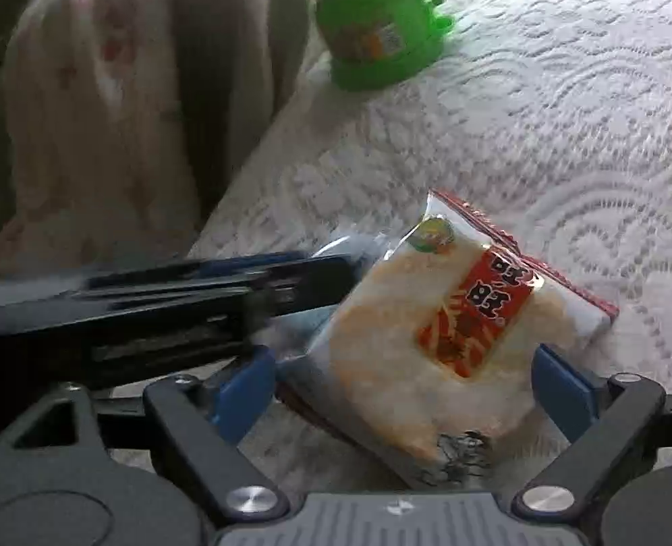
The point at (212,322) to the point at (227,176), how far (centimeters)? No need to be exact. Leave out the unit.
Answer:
26
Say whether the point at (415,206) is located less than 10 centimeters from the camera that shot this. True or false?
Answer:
False.
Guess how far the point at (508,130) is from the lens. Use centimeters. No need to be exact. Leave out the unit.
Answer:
24
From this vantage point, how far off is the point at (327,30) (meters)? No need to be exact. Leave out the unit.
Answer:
0.31
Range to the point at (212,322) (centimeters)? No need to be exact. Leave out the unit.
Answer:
14
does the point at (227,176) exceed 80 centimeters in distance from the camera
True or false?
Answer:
False.
